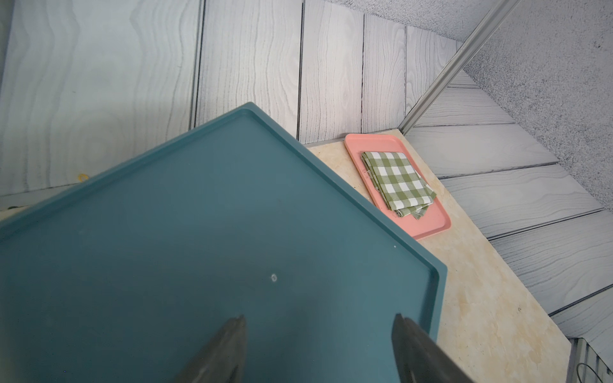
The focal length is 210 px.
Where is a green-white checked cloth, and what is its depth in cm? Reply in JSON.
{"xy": [407, 194], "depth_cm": 53.0}
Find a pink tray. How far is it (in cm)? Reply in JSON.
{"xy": [435, 221], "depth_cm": 54.4}
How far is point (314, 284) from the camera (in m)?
0.133
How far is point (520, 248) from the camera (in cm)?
59.7
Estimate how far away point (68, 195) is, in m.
0.109
